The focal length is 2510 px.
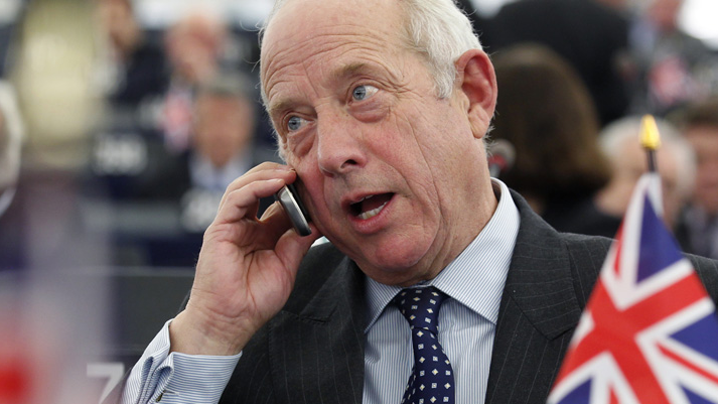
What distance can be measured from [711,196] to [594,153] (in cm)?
266

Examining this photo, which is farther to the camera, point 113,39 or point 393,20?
point 113,39

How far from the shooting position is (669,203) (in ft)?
25.1

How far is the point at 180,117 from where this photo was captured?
14.6m

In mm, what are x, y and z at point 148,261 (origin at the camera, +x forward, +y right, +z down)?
(10682, -897, 253)

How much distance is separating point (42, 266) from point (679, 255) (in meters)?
3.71

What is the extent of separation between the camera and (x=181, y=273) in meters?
5.25

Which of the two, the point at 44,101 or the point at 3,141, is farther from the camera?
the point at 44,101

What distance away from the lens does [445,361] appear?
361 cm

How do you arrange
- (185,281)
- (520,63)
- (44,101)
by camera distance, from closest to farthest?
(185,281) < (520,63) < (44,101)

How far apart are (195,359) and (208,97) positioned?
8083mm

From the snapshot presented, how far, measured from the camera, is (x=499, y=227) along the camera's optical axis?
3884mm

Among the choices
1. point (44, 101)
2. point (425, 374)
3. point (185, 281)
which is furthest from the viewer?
point (44, 101)

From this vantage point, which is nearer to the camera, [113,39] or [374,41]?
[374,41]

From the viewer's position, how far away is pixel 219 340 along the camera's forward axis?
3648mm

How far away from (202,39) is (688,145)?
5724 mm

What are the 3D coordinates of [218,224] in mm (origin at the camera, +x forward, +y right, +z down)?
(3776, -212, 33)

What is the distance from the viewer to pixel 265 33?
152 inches

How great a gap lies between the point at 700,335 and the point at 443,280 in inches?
49.6

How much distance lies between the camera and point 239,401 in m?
3.78

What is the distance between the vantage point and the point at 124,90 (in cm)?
1563

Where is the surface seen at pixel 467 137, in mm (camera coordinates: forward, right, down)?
(3780, 164, -97)

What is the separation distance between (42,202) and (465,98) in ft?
14.4
